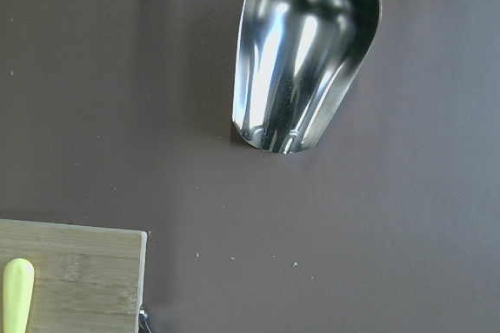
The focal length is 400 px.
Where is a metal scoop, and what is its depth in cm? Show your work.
Pixel: (305, 39)
Edge pixels: (237, 64), (355, 73)
Span in pixels = √((355 - 237)² + (73 - 64)²) = 118 px
True span ≈ 9.0 cm
Distance from the camera = focal length × true span / span in pixels = 400 × 9.0 / 118 = 30.5 cm
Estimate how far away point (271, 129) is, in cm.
31.2
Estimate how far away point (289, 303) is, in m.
0.33
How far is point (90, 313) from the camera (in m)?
0.32
